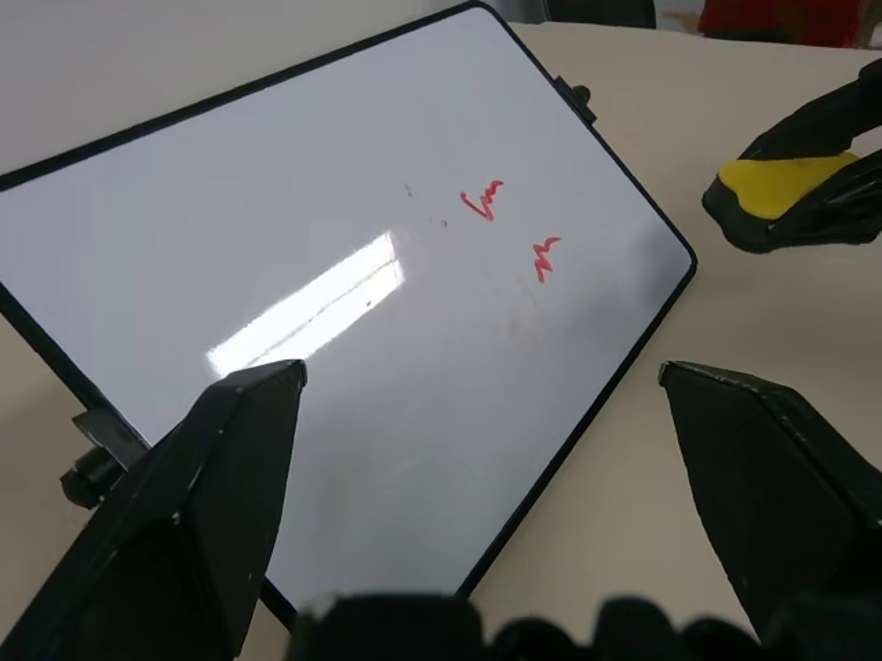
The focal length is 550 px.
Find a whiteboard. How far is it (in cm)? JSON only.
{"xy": [400, 216], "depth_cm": 22.8}
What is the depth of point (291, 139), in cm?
21.8
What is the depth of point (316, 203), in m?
0.21
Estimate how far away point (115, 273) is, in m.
0.17
